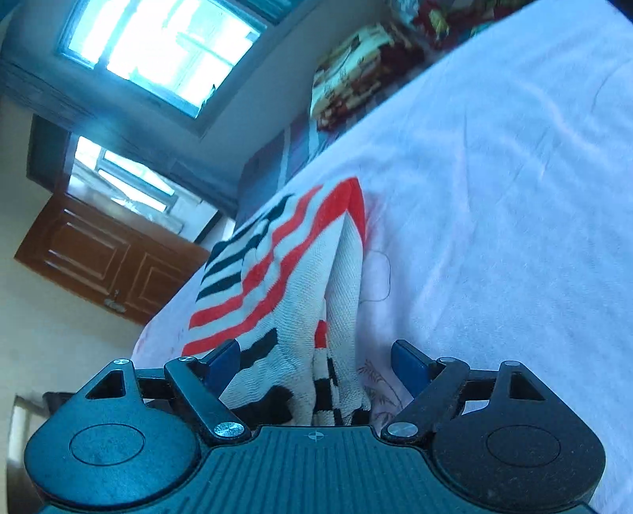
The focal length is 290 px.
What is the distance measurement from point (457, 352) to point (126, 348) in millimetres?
2455

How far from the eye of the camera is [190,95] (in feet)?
5.17

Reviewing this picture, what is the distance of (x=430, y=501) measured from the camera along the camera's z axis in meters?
0.04

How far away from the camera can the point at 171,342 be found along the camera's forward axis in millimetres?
507

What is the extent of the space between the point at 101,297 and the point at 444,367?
2475 mm

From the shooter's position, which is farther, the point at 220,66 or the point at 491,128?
the point at 220,66

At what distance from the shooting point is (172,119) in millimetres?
1559

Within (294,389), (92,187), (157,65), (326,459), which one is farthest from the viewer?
(92,187)

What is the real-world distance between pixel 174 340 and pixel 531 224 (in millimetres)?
551

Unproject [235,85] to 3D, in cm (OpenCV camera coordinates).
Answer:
(-47.6, -111.3, 143.4)

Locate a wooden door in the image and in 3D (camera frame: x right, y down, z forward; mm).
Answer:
[99, 260], at (-1752, -104, 1914)

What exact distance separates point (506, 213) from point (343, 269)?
0.10 metres

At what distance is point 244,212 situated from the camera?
1.41 meters

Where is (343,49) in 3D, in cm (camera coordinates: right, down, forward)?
(12.4, -101.5, 104.3)

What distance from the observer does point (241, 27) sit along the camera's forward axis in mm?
1249

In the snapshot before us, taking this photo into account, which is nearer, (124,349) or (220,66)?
(220,66)

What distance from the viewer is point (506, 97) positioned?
0.15 metres

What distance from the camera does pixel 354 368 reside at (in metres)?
0.14
